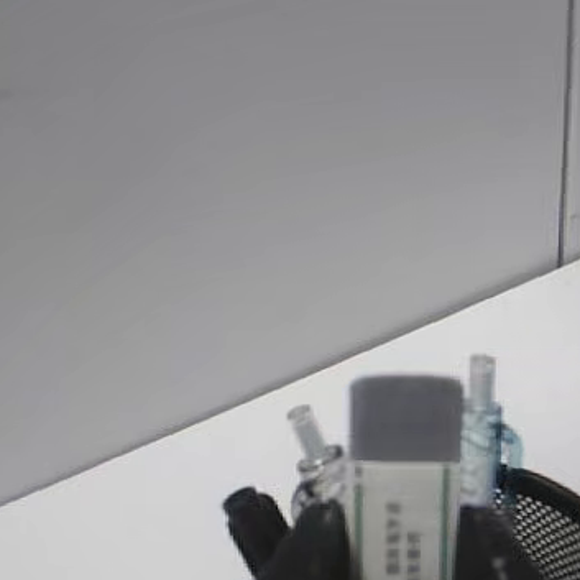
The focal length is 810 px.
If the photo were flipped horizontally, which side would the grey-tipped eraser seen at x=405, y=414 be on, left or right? left
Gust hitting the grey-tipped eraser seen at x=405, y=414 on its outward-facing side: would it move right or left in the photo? left
